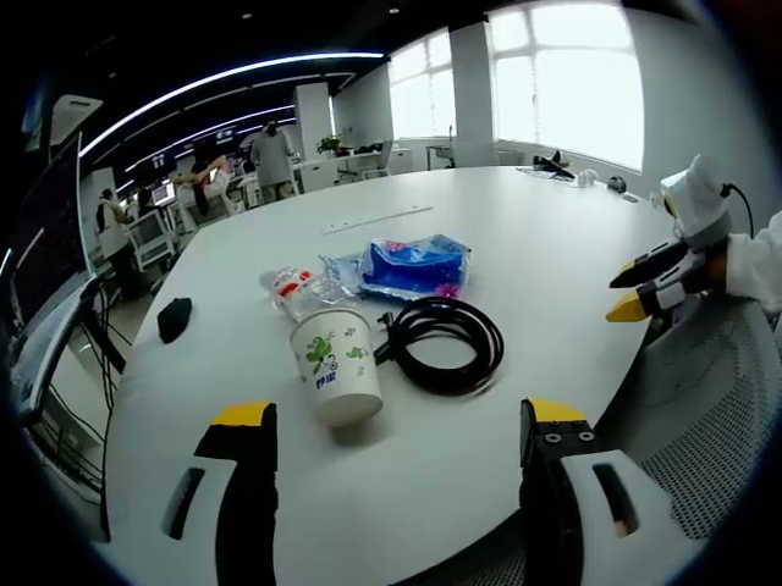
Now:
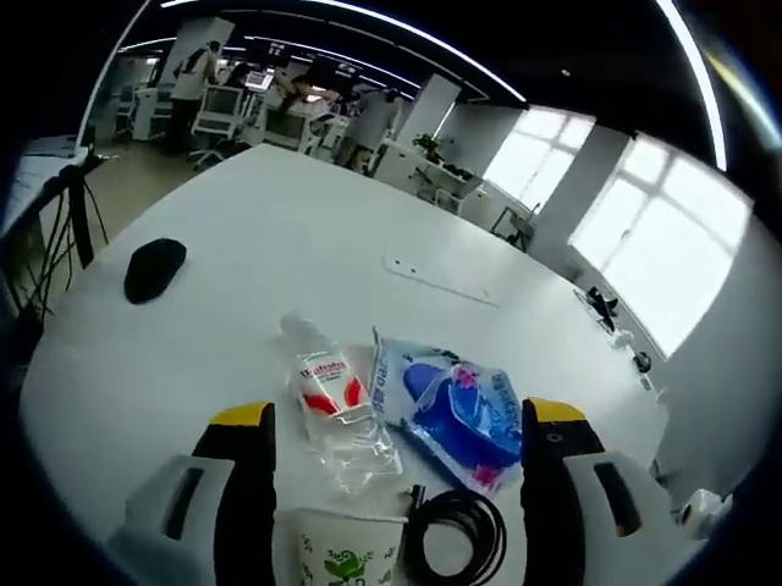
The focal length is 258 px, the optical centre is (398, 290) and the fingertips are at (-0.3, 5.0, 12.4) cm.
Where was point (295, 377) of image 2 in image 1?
[275, 297]
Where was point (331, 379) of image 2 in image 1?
[291, 275]
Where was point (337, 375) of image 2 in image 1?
[294, 272]
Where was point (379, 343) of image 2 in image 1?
[326, 261]
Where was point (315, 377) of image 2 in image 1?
[282, 280]
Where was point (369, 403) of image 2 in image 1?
[318, 275]
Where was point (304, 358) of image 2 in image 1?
[274, 279]
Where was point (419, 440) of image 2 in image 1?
[376, 291]
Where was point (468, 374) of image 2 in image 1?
[399, 243]
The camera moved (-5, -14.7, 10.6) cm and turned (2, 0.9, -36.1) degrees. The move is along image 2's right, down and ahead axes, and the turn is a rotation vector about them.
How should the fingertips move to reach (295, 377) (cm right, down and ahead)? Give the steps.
Match in image 1: (275, 297)
Lens distortion: too large to triangulate
Depth ≈ 18.0 cm
Right of the camera ≈ -8.0 cm
Down from the camera ≈ 6.8 cm
Offset = (right, down, depth) - fingertips = (-8.0, 6.8, 18.0) - (-0.3, 5.0, 12.4) = (-7.7, 1.8, 5.6) cm
If I closed now, would that point be between the fingertips? no
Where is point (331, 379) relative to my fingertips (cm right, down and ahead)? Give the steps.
Match in image 1: (291, 275)
Lens distortion: too large to triangulate
Depth ≈ 18.0 cm
Right of the camera ≈ -5.0 cm
Down from the camera ≈ 6.6 cm
Offset = (right, down, depth) - fingertips = (-5.0, 6.6, 18.0) - (-0.3, 5.0, 12.4) = (-4.7, 1.6, 5.6) cm
If I closed now, would that point be between the fingertips? no
